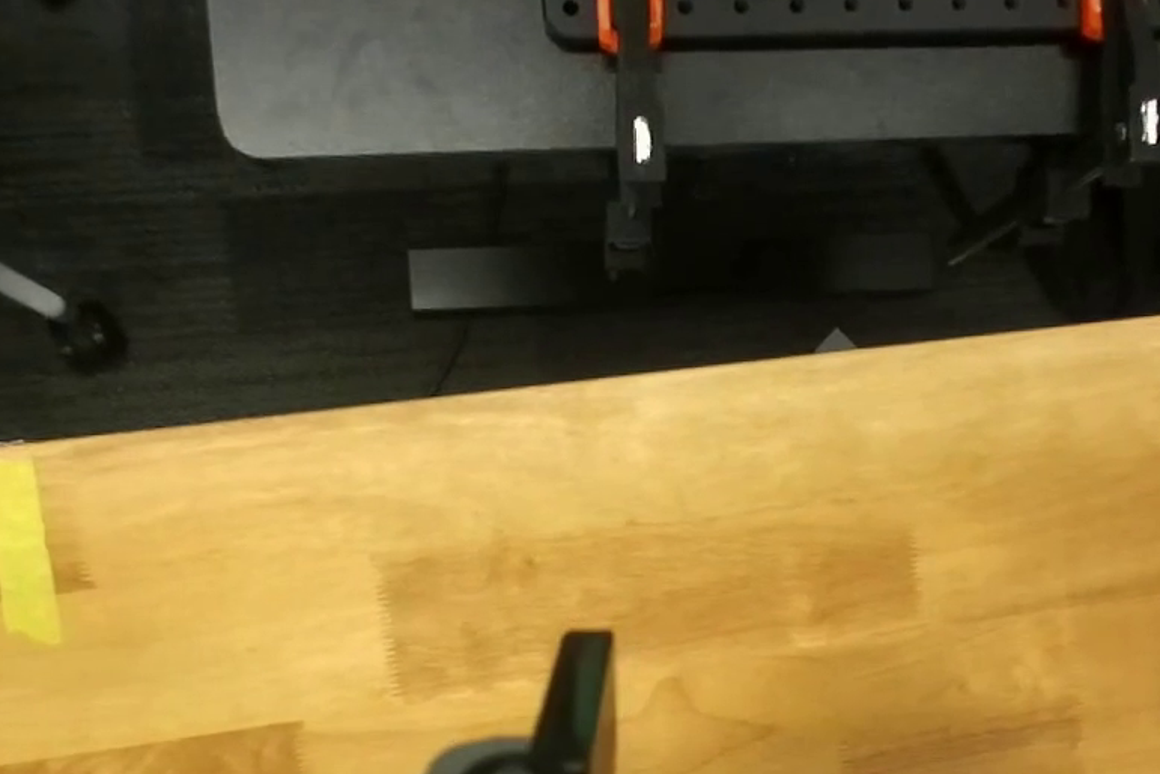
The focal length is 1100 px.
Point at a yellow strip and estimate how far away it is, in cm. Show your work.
Pixel: (9, 482)
Opposite edges: (4, 458), (35, 640)
Span in pixels = √((35 - 4)² + (640 - 458)²) = 185 px
Actual span ≈ 8.9 cm
Distance from the camera = focal length × actual span / span in pixels = 1100 × 8.9 / 185 = 52.9 cm
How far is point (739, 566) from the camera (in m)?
0.56
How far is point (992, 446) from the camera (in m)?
0.58
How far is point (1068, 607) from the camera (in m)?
0.59
